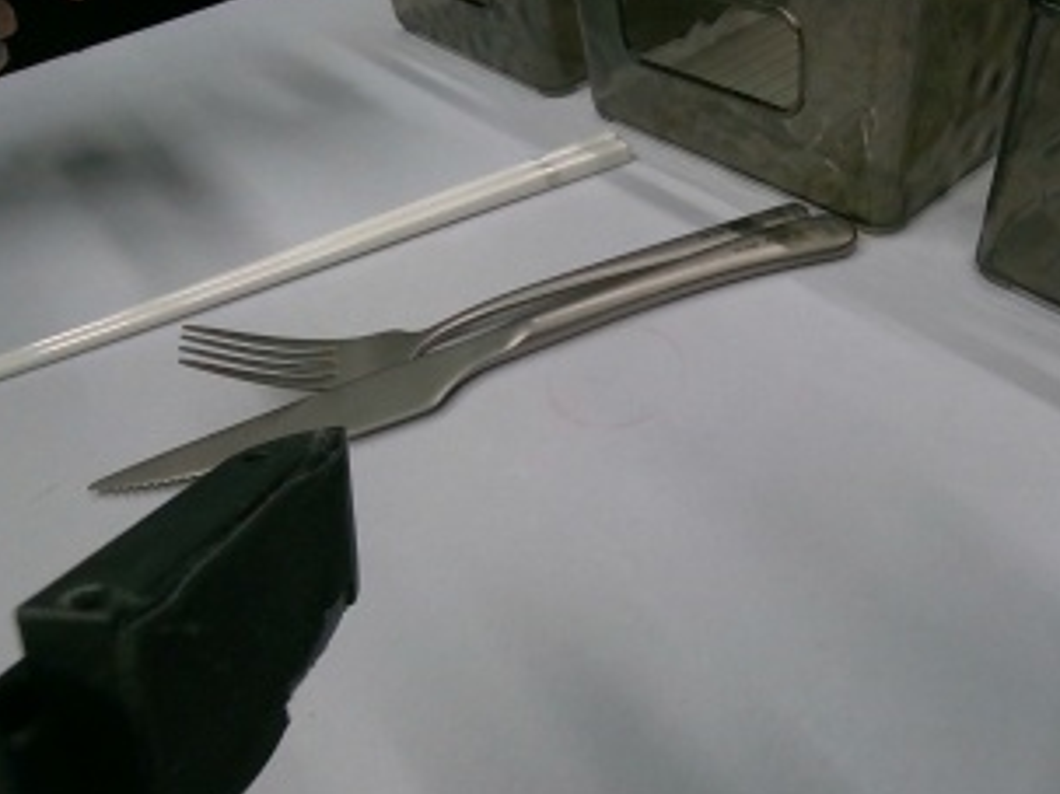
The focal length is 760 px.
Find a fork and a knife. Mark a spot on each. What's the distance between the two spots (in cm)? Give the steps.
Fork: at (278, 362), depth ≈ 23.4 cm
Knife: at (407, 390), depth ≈ 21.7 cm
Offset across the image ≈ 4.6 cm
Depth offset = 23.4 - 21.7 = 1.7 cm
Straight-line distance = √(offset across the image² + depth offset²) = √(4.6² + 1.7²) = 4.9 cm
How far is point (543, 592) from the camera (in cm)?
17.1
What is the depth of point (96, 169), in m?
0.358
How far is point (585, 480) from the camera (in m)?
0.191
